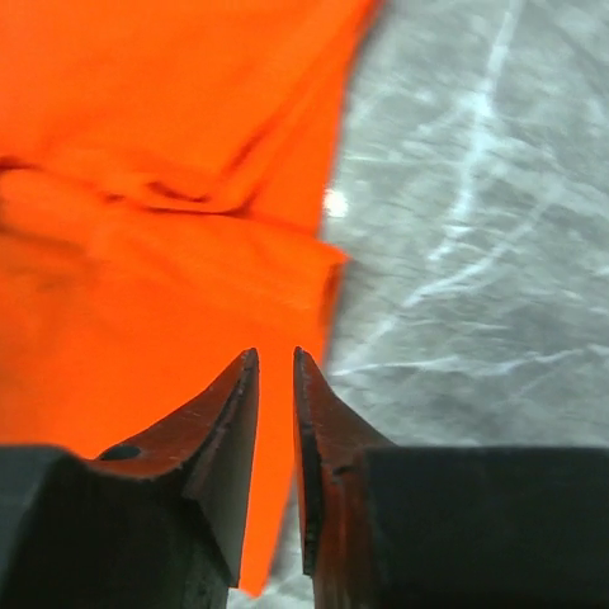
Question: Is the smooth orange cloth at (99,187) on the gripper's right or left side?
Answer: left

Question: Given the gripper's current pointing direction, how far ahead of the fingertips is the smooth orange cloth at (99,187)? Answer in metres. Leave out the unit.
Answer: 0.092

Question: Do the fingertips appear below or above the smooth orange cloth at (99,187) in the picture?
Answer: below

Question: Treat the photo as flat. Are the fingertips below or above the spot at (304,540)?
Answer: above

